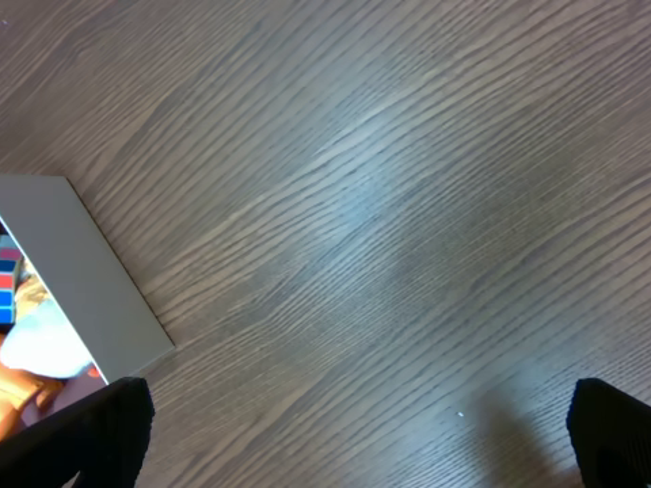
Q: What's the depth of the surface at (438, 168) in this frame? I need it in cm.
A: 35.6 cm
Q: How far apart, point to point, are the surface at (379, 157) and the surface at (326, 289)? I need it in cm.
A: 12.1 cm
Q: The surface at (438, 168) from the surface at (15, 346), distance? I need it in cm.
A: 36.1 cm
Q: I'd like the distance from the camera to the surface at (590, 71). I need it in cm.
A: 32.5 cm
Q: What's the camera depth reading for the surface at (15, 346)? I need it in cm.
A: 35.3 cm
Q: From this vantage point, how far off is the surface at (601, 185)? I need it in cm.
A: 33.2 cm
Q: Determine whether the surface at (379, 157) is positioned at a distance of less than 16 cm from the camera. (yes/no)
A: no
